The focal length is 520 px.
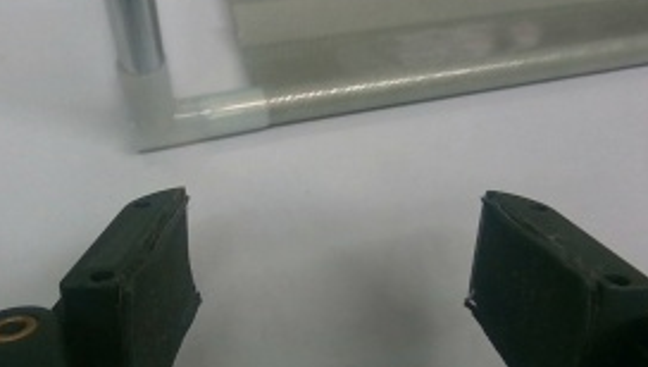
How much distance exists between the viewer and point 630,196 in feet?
0.475

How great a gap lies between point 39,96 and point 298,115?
7.1cm

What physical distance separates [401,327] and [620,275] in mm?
52

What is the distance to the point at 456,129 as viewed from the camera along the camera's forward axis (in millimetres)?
150

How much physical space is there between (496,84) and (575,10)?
4.9 centimetres

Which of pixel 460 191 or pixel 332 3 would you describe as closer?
pixel 460 191

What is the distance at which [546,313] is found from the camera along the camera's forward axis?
77 millimetres

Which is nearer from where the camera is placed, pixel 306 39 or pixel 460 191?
pixel 460 191

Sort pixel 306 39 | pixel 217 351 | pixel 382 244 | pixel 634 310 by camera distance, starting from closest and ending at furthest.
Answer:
1. pixel 634 310
2. pixel 217 351
3. pixel 382 244
4. pixel 306 39

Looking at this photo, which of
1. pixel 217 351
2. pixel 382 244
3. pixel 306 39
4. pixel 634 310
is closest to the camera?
pixel 634 310

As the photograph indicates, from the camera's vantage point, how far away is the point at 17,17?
0.150 m

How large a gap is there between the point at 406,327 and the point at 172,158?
71 mm

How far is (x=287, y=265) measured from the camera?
0.387ft

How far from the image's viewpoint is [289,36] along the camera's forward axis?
158mm

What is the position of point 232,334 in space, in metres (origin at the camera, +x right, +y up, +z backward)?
(-0.020, -0.032, -0.107)

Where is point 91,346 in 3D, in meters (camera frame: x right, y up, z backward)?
(-0.030, -0.021, -0.064)

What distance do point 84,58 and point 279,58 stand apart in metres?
0.056

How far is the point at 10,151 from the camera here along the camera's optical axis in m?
0.125

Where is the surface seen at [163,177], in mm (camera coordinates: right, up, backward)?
(-40, 1, -127)

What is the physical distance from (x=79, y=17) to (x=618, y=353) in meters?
0.157

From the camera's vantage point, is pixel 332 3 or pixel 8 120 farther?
pixel 332 3

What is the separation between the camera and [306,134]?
14.2 cm

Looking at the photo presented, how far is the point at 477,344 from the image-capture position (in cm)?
11.4
